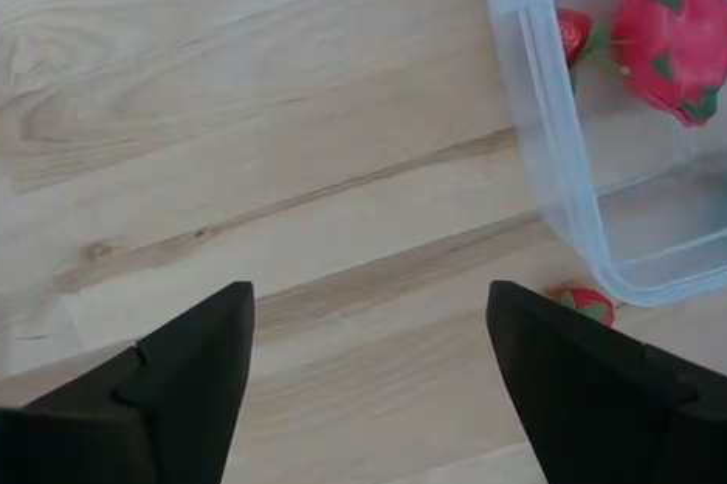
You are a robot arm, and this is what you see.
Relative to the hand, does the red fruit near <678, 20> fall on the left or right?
Right
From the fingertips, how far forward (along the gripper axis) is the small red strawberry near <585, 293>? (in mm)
143 mm
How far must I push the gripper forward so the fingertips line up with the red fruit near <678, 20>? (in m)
0.133 m
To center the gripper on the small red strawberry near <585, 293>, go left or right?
Right
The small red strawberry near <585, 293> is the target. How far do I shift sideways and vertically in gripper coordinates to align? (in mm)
Right by 127 mm, down by 73 mm
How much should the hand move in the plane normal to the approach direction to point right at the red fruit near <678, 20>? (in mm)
Right by 139 mm, up by 63 mm
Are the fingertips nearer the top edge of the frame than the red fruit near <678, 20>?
No
